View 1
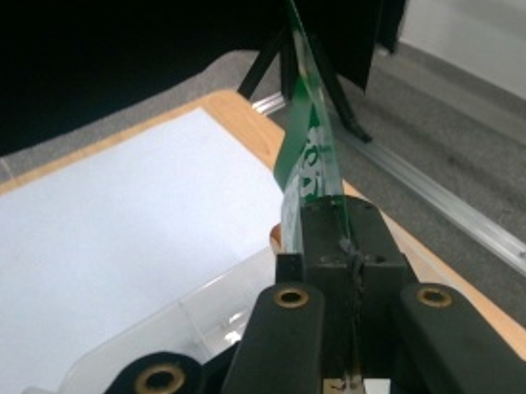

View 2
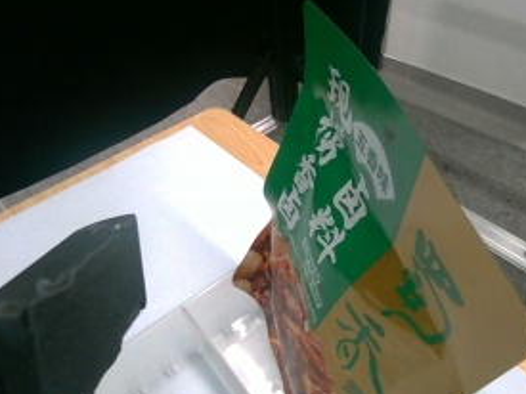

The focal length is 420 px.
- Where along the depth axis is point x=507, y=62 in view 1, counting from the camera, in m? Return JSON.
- {"estimate_m": 1.42}
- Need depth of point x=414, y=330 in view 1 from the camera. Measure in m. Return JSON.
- {"estimate_m": 0.06}
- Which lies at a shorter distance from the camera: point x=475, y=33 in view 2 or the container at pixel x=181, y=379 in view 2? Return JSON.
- {"estimate": "container at pixel x=181, y=379 in view 2"}
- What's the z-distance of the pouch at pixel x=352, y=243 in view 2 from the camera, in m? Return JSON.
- {"estimate_m": 0.18}
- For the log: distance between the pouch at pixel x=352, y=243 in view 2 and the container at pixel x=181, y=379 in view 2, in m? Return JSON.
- {"estimate_m": 0.20}
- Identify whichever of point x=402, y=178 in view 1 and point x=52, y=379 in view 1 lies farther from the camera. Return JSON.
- {"estimate": "point x=402, y=178 in view 1"}
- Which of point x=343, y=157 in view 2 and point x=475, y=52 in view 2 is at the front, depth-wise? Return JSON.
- {"estimate": "point x=343, y=157 in view 2"}
